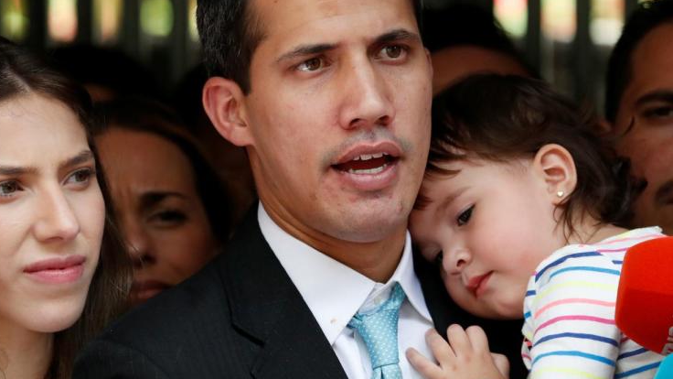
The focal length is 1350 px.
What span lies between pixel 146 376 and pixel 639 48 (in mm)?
2153

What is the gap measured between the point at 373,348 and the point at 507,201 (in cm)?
40

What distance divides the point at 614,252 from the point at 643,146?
143 cm

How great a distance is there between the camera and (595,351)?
226 cm

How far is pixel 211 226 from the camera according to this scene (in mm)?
3801

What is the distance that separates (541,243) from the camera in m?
2.69

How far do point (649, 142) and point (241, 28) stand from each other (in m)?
1.53

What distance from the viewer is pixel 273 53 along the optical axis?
2.58 m

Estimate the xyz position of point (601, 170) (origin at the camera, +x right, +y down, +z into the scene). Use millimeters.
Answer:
(541, -38, 2775)

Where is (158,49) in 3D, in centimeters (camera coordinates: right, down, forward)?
(-68, -53, 514)

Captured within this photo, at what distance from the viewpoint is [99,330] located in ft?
9.64

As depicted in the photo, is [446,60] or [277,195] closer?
[277,195]

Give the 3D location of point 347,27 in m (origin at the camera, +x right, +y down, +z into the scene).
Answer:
(0.02, -0.31, 2.55)

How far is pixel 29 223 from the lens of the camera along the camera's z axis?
106 inches

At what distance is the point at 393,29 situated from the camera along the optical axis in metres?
2.60

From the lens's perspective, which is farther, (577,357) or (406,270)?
(406,270)

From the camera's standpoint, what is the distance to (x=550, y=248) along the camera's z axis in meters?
2.70

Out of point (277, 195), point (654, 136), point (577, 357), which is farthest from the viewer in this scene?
point (654, 136)

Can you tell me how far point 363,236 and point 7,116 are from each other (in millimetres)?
787

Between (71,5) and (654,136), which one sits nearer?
(654,136)

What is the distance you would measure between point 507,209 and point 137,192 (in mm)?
1305

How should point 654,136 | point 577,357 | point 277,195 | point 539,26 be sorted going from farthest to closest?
point 539,26, point 654,136, point 277,195, point 577,357

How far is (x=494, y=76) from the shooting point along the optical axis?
9.77 ft
